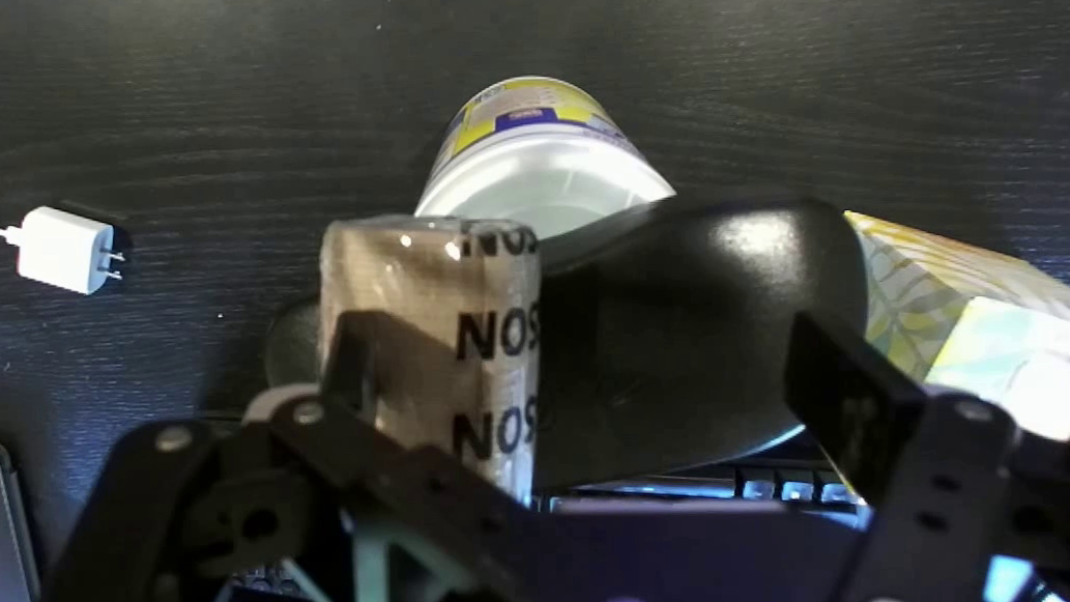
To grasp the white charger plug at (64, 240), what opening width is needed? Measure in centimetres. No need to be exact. 4 centimetres
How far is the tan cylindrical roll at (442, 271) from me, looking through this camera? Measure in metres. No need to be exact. 0.15 metres
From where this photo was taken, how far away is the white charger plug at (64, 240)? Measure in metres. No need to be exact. 0.45 metres
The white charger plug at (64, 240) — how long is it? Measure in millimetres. 64 millimetres
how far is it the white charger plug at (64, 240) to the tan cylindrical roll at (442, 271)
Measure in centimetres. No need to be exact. 38 centimetres
